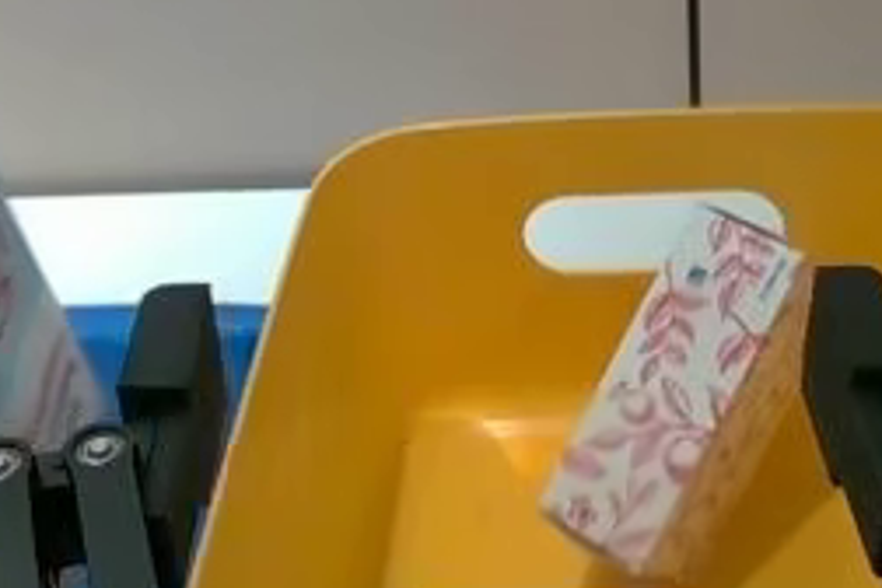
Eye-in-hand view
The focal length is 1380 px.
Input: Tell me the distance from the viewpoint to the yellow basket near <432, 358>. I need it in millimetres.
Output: 466mm
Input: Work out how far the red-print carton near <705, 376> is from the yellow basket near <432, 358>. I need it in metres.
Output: 0.118m
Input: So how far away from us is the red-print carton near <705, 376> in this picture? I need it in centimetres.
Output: 37.6cm
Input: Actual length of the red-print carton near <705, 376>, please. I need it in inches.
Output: 3.9in
